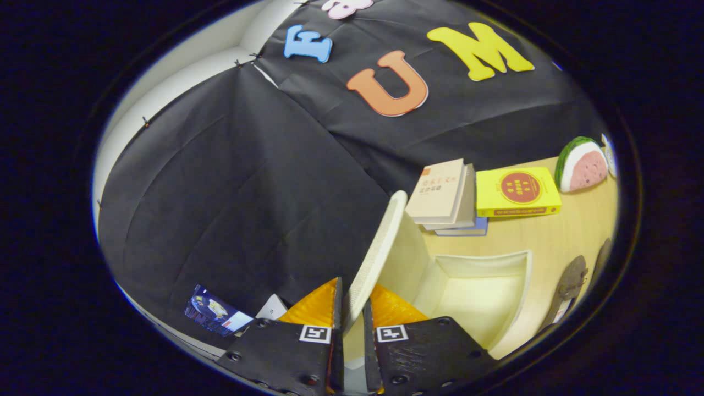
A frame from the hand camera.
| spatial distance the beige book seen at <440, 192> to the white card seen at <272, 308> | 103.3cm |
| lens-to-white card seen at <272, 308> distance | 71.0cm |
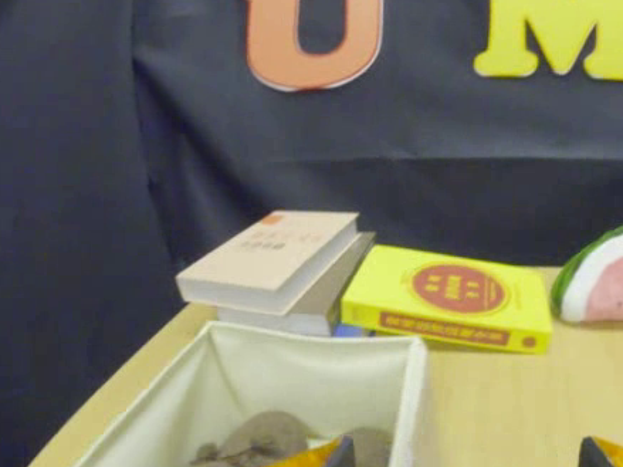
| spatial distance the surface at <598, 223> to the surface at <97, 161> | 111.6cm |
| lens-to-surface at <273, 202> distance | 99.4cm |
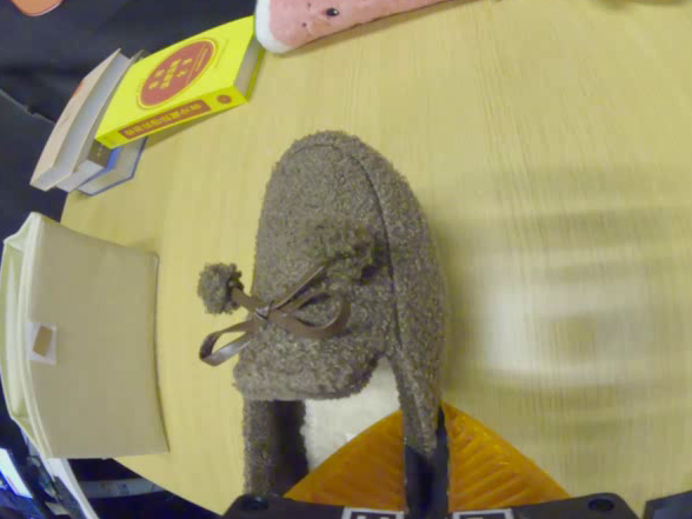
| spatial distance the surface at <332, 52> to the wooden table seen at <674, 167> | 37.8cm |
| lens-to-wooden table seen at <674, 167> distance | 18.4cm |
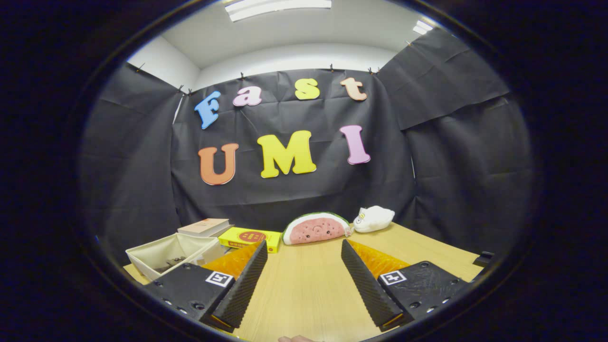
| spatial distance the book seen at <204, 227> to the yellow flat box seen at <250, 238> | 24.3cm |
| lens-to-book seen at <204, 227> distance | 55.9cm |
